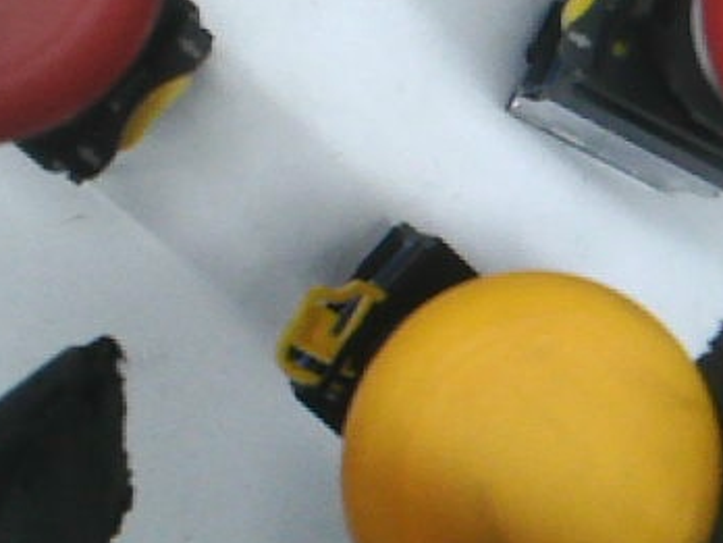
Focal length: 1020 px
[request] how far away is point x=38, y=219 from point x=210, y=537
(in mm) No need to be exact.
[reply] about 58 mm
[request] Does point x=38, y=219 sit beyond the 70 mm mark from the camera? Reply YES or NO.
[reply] YES
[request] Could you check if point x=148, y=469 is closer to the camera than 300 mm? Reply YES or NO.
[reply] YES
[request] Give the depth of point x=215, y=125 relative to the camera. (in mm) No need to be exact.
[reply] about 166 mm
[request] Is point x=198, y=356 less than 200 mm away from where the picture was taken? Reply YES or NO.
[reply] YES
